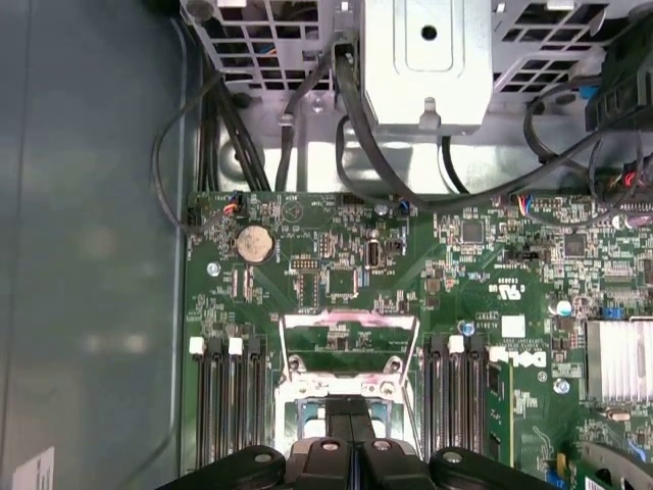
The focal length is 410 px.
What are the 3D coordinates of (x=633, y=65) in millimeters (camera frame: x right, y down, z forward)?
(127, -76, 165)

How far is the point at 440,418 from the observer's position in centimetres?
21.9

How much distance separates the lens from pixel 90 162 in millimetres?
144

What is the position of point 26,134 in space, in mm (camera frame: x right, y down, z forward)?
(-85, -33, 114)

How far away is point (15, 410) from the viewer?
10.9cm

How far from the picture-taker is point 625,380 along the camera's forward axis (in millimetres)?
215

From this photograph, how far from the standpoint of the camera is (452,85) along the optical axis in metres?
0.150

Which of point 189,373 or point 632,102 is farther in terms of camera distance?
point 189,373

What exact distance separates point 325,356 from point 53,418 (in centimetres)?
13.2

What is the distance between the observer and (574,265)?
227 mm

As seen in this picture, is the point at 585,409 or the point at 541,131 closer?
the point at 585,409

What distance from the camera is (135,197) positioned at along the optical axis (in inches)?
6.90

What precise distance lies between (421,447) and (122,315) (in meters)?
0.167

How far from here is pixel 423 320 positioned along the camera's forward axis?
0.226 m

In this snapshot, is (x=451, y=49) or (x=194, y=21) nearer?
(x=451, y=49)

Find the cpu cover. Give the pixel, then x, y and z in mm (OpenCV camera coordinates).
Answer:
(347, 325), at (13, 42, 225)

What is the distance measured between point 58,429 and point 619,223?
28.1 centimetres

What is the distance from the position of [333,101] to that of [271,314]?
0.436 ft
